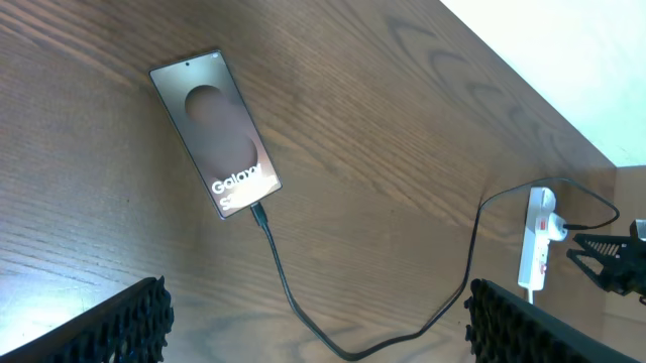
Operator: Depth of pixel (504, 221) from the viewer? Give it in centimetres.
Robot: 63.4 centimetres
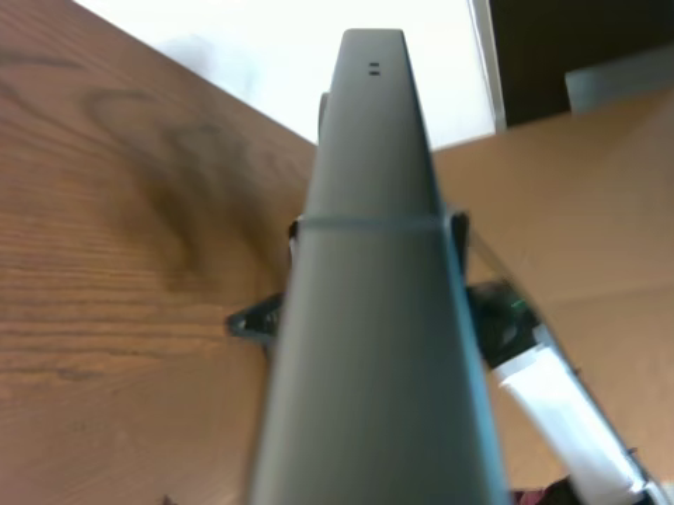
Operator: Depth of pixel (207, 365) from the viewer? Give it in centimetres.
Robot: 53.2 centimetres
